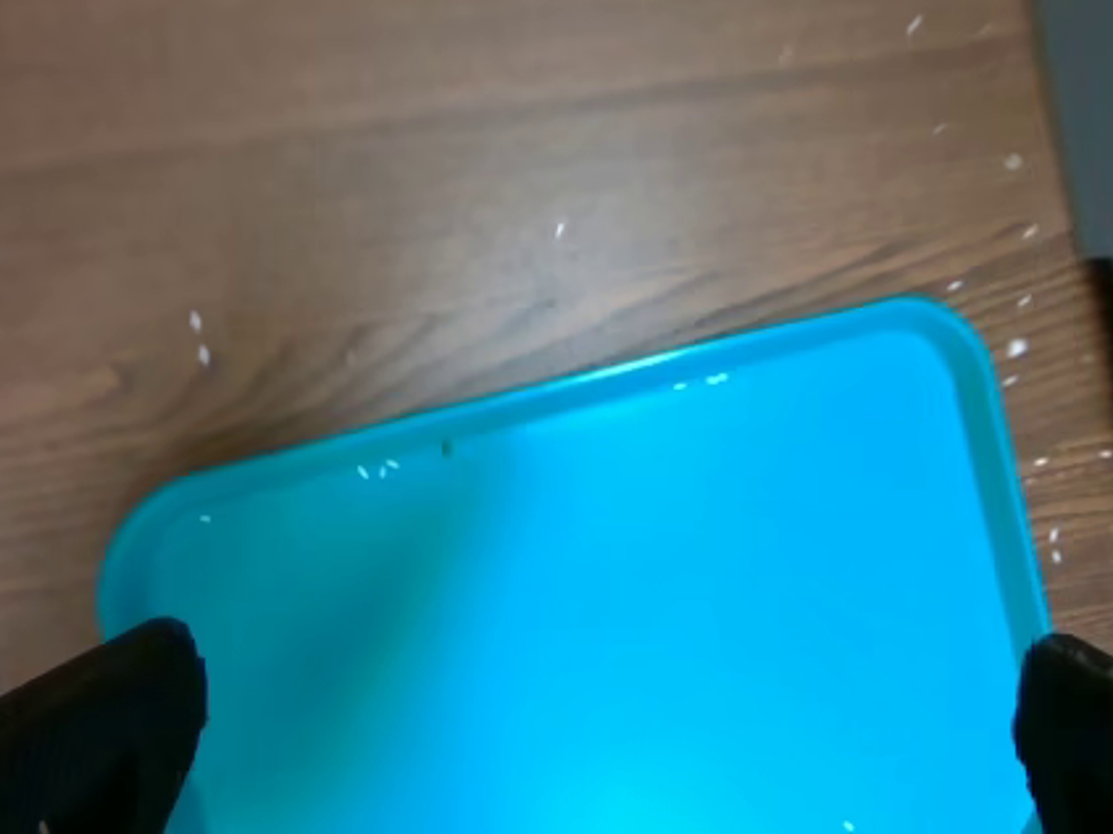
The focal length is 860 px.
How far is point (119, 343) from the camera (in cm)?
34.6
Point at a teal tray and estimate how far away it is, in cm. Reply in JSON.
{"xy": [630, 598], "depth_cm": 38.9}
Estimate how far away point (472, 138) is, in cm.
37.8
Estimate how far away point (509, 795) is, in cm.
37.5
